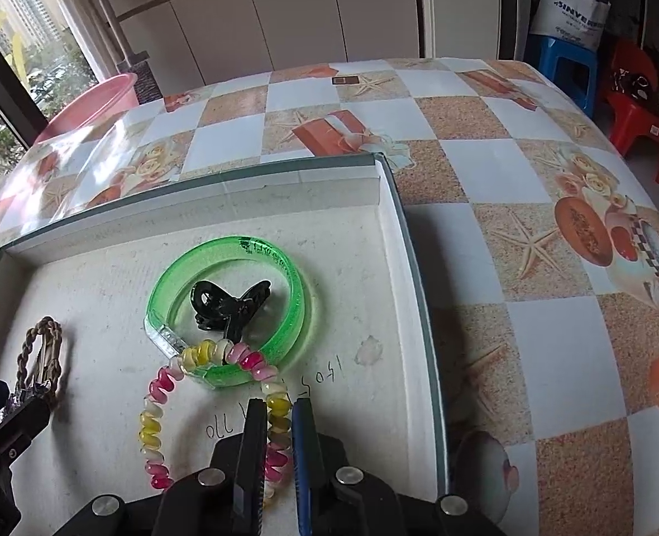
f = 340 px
Prompt: Is it the case that the spot at x=163, y=289 is closer to the camera than the spot at x=120, y=441?
Response: no

Prompt: Compute the norm of the vector from the checkered cloth at pixel x=537, y=256 to the spot at x=228, y=473. Measure in m.
Response: approximately 0.179 m

Prompt: Under 0.091 m from the camera, the checkered cloth at pixel x=537, y=256?
Response: no

Prompt: What's the 3D distance the spot at x=409, y=171 to the spot at x=185, y=189? Measure in m.
Response: approximately 0.134 m

Prompt: The spot at x=325, y=202 vs the spot at x=228, y=473, which is nearer the lens?
Response: the spot at x=228, y=473

Prompt: Which lies at the greater depth: the spot at x=248, y=100 or the spot at x=185, y=189?
Response: the spot at x=248, y=100

